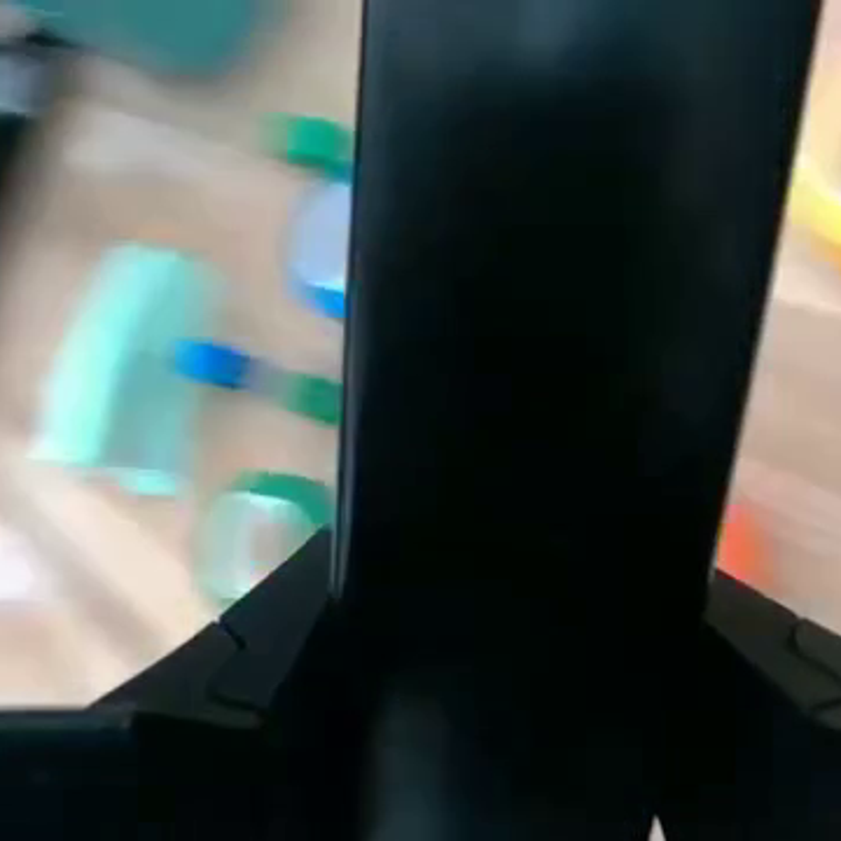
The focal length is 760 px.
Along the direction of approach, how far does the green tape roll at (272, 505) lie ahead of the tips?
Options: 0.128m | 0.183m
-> 0.183m
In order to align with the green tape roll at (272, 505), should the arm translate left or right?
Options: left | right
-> left
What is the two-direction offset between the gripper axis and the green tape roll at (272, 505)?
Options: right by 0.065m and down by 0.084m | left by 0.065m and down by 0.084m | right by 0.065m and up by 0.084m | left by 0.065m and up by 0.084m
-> left by 0.065m and down by 0.084m
